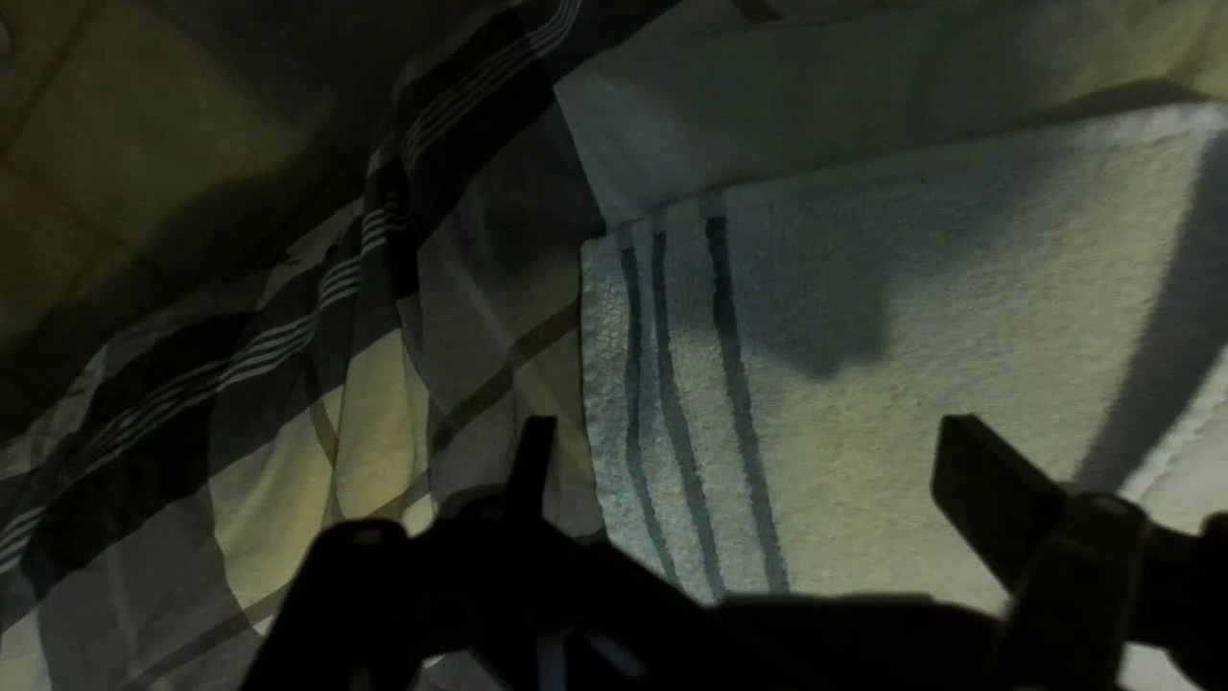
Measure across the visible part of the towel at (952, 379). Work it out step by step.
Actual span ≈ 17.3 cm
Edges: (590, 443), (1148, 346)
Span in the image = √((1148 - 590)² + (443 - 346)²) = 566 px
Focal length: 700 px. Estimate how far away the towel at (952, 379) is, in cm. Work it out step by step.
Distance from the camera = focal length × actual span / span in the image = 700 × 17.3 / 566 = 21.4 cm
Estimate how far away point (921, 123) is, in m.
0.216
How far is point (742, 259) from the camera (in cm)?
22.4
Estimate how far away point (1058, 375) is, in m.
0.193
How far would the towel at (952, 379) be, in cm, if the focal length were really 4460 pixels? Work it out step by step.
Distance from the camera = focal length × actual span / span in the image = 4460 × 17.3 / 566 = 136.3 cm
